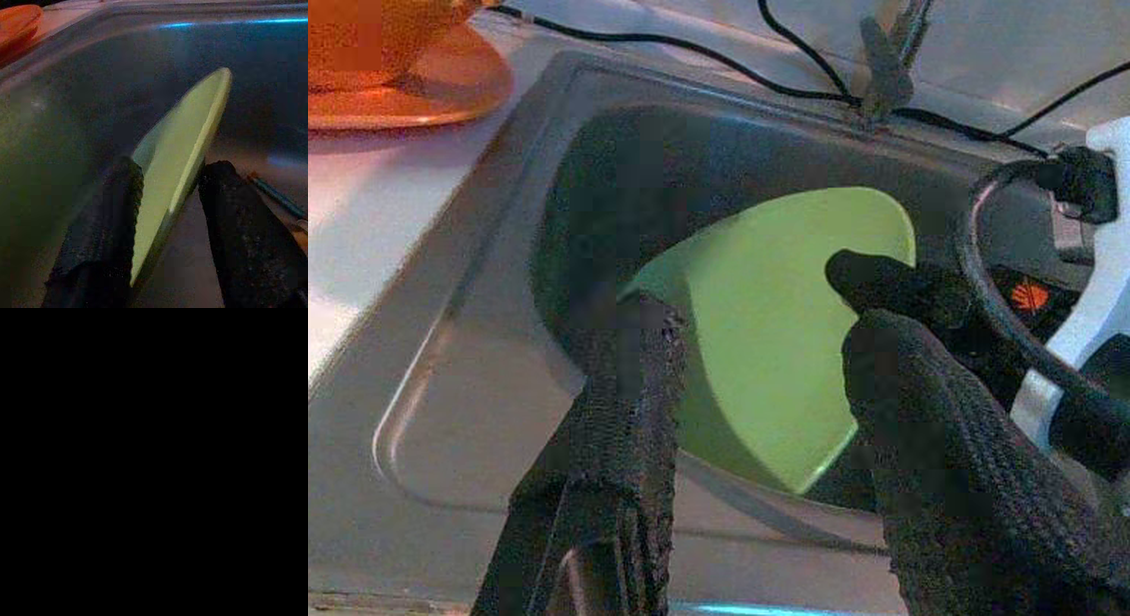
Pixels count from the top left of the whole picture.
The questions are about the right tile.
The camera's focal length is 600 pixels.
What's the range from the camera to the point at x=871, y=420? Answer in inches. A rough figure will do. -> 4 inches
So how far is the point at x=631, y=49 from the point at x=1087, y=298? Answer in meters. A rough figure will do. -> 0.42 meters
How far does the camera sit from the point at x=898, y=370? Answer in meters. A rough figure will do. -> 0.08 meters
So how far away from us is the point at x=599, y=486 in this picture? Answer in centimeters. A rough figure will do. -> 6 centimeters
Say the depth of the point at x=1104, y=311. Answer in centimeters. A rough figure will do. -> 17 centimeters
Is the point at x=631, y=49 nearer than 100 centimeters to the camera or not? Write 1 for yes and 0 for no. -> 1
